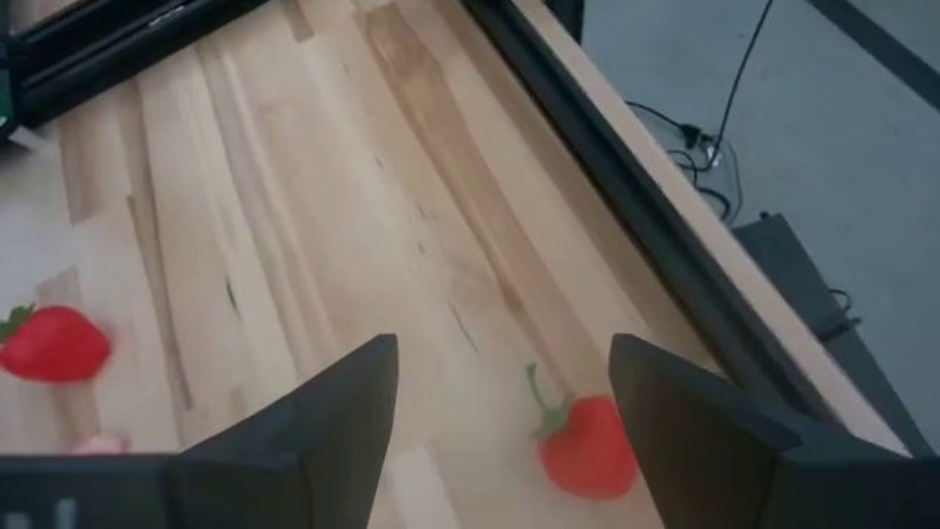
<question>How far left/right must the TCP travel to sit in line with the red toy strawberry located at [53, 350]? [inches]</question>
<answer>left: 9.0</answer>
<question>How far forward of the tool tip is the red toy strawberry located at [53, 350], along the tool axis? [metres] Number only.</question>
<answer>0.121</answer>
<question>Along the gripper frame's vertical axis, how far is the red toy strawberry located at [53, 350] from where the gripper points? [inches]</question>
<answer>down: 2.9</answer>
